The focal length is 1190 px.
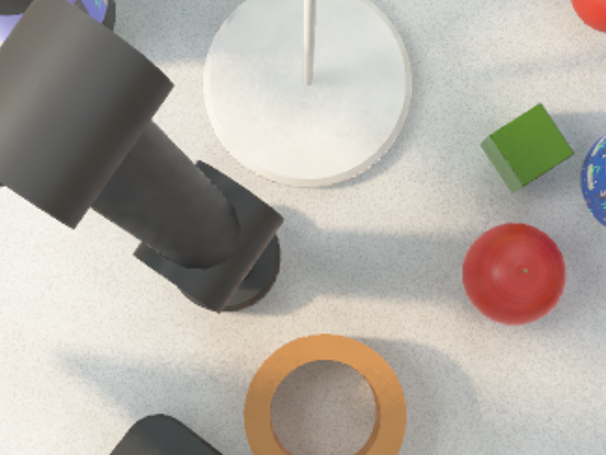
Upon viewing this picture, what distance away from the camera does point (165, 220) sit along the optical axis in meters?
0.539

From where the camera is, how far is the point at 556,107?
2.875 ft

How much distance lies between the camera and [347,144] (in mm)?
854

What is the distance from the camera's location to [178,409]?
854mm

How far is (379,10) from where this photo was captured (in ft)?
2.846
